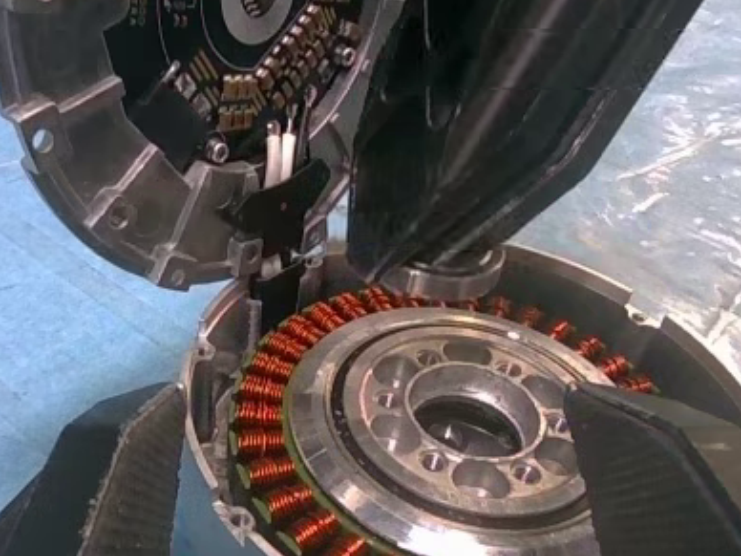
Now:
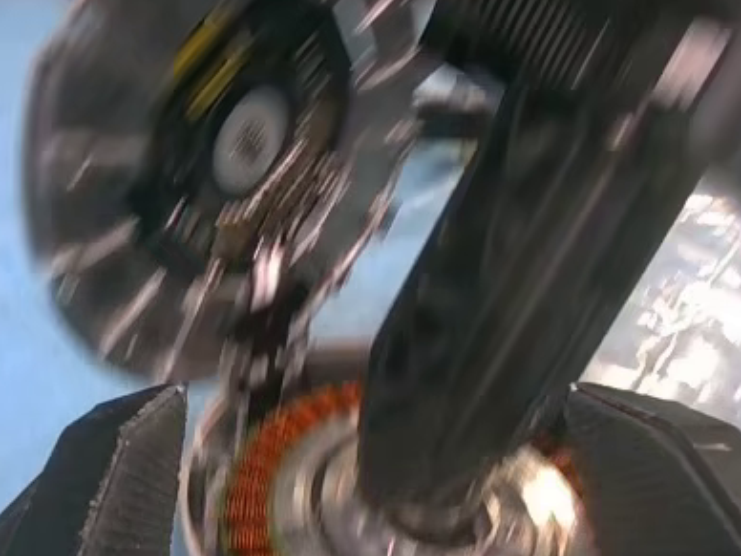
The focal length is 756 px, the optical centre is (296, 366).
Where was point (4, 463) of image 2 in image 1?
[23, 376]
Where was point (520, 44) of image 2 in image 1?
out of view
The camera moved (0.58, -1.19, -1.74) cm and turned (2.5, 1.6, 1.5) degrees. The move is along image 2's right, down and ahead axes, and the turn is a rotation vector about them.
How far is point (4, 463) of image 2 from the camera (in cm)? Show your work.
In image 1: (23, 376)
Lens distortion: small
Corrected for the turn = (23, 376) rotated by (-2.5, -1.6, -1.5) degrees = (-1, 417)
Shift in y = 417 - 463 = -46 px
Pixels from centre = 417 - 366 = 51 px
Depth = (focal length * move down - pixels from centre * move ahead) / shift = (756 * (-1.19) - 51 * (-1.74)) / (-46) = (-899.64 - (-88.74)) / (-46) = -810.9 / (-46) = 17.6 cm
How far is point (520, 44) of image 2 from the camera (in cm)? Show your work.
In image 1: out of view, so can't triangulate
Estimated depth ~ 8.8 cm
